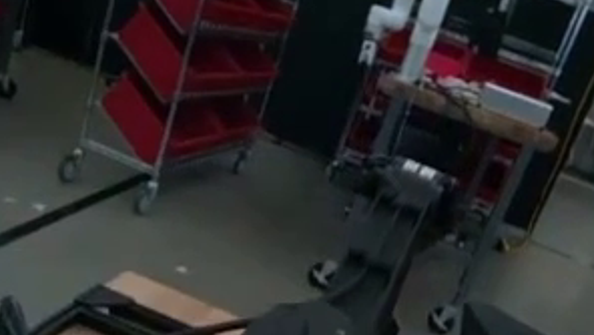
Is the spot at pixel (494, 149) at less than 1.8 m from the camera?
No.
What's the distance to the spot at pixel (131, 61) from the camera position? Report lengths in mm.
3057 mm.
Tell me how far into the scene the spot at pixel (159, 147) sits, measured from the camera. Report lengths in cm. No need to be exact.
298 cm.
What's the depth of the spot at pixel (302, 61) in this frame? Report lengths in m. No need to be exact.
4.42 m.
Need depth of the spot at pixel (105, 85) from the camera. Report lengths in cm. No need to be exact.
370 cm.
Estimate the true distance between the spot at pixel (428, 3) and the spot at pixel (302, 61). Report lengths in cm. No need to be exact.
191 cm.
